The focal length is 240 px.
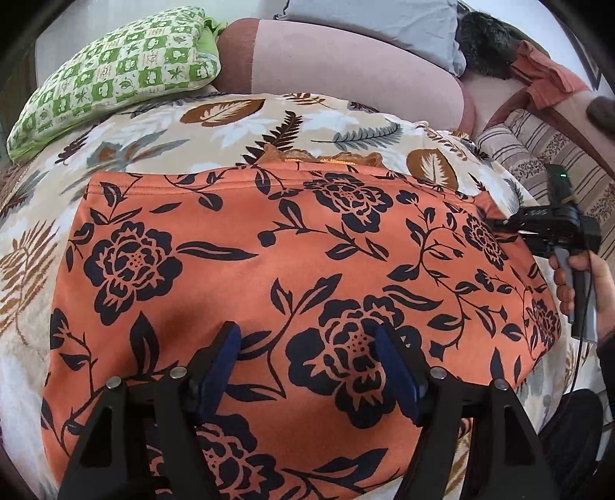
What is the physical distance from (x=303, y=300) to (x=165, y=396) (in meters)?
0.086

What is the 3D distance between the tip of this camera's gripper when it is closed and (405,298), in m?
0.065

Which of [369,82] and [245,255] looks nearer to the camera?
[245,255]

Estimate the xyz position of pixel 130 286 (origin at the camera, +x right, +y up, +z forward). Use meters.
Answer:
(-0.101, -0.013, 0.108)

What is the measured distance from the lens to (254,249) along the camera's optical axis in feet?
0.458

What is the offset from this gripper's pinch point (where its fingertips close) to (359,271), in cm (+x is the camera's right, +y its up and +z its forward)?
(3.5, 3.1, 1.8)

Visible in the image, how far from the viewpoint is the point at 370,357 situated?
0.375ft

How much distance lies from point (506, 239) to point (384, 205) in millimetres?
177

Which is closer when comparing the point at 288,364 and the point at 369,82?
the point at 288,364

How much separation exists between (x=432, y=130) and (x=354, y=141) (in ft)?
1.064

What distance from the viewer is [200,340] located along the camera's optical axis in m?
0.104

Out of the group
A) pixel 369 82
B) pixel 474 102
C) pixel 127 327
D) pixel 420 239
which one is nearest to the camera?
pixel 127 327

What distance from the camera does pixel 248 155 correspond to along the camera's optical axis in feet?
0.805

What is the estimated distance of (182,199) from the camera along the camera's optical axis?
159 millimetres

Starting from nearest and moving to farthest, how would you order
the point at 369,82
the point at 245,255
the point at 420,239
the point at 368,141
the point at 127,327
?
1. the point at 127,327
2. the point at 245,255
3. the point at 420,239
4. the point at 368,141
5. the point at 369,82

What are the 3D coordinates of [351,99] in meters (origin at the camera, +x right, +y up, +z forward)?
(0.108, 0.396, 0.461)

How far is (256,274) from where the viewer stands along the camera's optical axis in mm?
130

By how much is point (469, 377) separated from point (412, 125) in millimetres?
530

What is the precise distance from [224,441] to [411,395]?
82 millimetres

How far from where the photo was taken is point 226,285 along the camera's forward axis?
0.401 ft

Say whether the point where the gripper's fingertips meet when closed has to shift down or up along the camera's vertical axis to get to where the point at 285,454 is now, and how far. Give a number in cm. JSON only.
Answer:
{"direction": "down", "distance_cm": 5.0}

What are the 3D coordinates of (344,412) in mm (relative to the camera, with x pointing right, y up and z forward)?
(18, -71, 96)

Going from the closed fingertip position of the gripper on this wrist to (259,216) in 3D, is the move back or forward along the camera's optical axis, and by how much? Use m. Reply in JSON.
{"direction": "forward", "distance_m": 0.027}

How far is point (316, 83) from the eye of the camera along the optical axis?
1.398ft

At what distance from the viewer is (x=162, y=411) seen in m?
0.052

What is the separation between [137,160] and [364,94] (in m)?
0.511

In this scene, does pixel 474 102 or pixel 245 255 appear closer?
pixel 245 255
